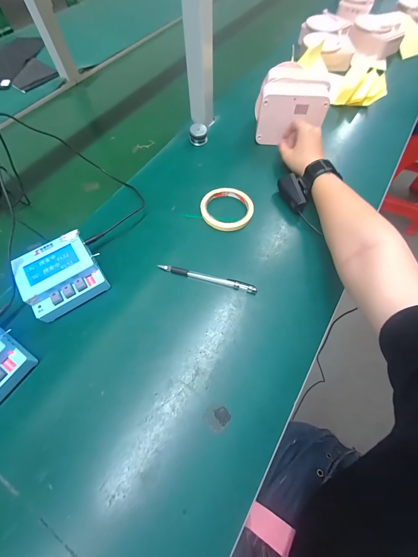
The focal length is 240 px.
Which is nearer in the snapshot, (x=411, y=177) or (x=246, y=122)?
(x=246, y=122)

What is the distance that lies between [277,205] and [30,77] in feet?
2.701

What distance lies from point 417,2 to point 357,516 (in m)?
1.294

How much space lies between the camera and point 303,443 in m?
0.401

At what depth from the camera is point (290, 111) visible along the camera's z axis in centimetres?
46.3

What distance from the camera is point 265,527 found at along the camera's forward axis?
0.320m

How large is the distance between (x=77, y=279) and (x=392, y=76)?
1.039 m

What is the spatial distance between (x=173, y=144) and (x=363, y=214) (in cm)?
41.3

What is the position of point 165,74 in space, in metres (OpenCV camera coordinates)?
(-0.121, -0.566, 0.658)

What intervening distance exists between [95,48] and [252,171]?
2.690 ft

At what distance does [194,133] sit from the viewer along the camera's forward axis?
50.5cm

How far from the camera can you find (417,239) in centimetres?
127.3

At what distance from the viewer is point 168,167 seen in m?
0.500

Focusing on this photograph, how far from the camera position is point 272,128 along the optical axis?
487mm

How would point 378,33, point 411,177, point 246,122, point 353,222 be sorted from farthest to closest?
1. point 411,177
2. point 378,33
3. point 246,122
4. point 353,222

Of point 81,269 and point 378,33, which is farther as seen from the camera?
point 378,33

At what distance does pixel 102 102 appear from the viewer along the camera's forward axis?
0.736 metres

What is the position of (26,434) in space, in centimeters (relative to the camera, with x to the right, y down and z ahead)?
(-24.8, 21.3, 32.3)

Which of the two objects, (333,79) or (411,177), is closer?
(333,79)

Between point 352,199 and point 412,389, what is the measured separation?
247 mm

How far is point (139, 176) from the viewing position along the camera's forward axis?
474 mm

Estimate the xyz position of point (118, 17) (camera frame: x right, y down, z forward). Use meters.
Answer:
(-0.313, -0.906, 0.824)

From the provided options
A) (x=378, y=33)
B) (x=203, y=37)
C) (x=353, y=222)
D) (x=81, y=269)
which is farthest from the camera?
(x=378, y=33)
